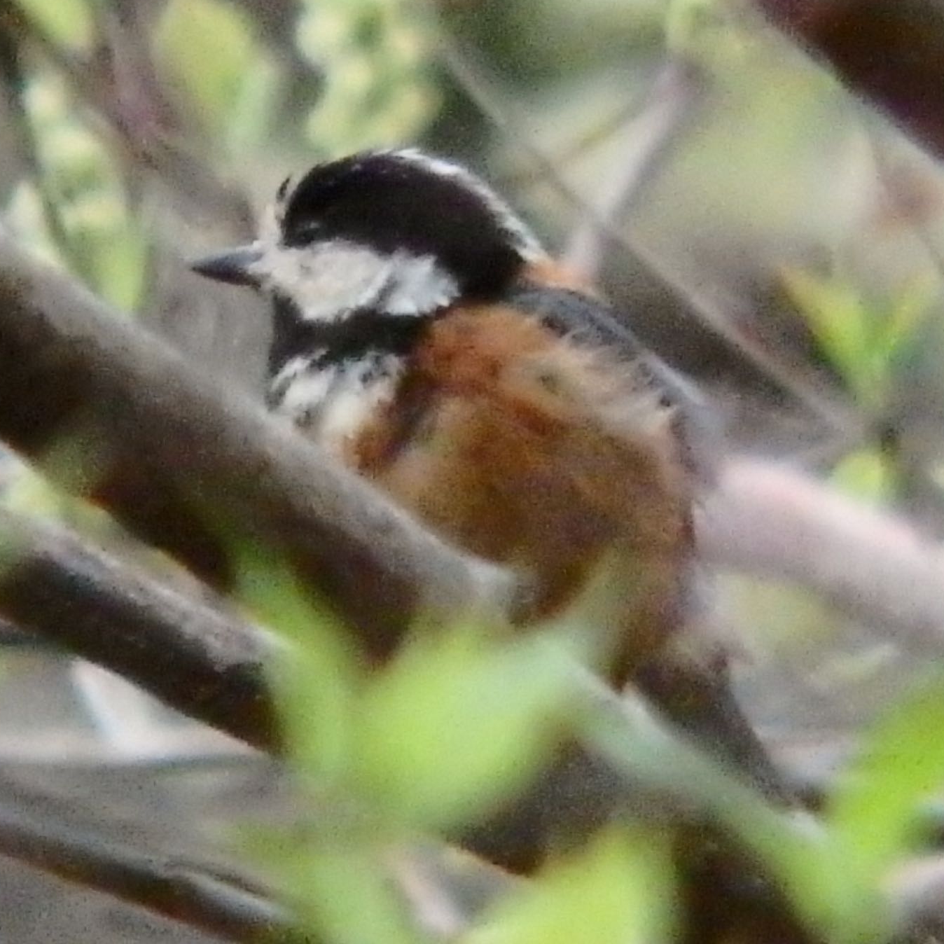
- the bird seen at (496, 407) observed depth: 50.5cm
